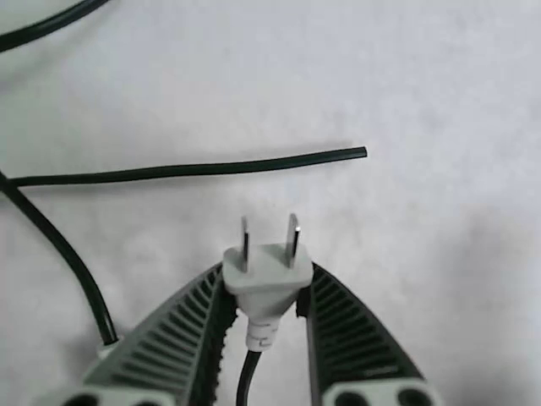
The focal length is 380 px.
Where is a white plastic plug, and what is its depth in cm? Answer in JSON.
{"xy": [263, 268], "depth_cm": 12.0}
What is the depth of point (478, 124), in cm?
18.4
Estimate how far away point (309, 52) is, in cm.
17.0
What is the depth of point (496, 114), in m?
0.18
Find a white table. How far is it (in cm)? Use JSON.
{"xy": [439, 76], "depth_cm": 17.7}
